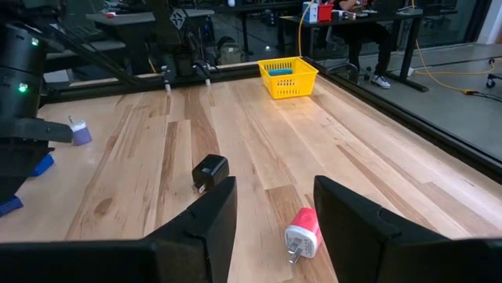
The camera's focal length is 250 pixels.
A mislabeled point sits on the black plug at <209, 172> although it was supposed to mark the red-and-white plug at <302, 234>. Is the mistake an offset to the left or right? Left.
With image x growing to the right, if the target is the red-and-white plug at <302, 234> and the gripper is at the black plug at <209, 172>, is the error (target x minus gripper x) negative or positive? Positive.
